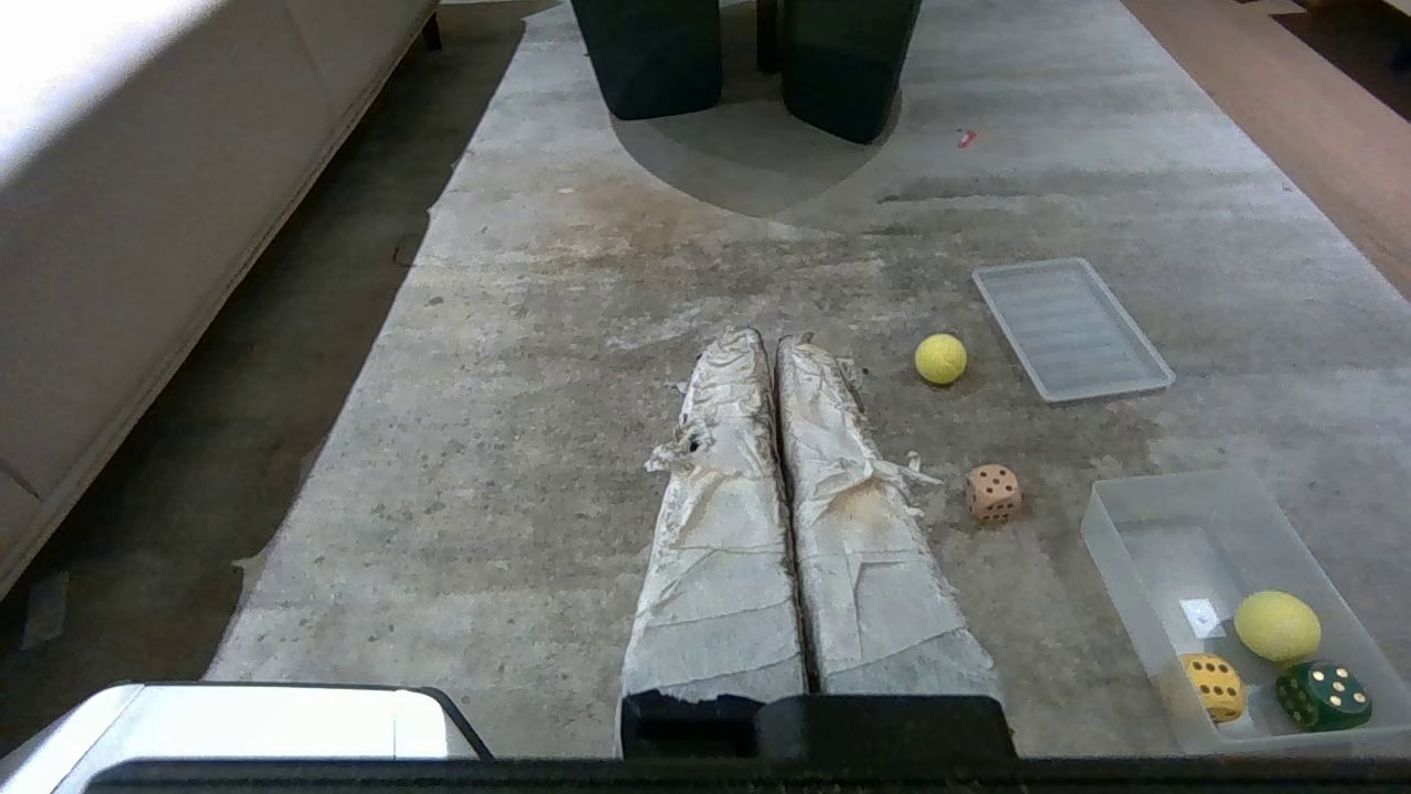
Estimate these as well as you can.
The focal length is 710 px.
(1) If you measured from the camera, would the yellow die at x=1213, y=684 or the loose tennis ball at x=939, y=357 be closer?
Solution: yellow die
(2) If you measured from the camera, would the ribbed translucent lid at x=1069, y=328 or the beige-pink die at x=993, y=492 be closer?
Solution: beige-pink die
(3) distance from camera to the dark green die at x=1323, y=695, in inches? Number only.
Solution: 24.9
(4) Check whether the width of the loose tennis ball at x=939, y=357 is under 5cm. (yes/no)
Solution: No
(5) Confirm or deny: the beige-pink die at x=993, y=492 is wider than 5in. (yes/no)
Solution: No
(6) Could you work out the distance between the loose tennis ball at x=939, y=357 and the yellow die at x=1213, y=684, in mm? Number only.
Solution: 455
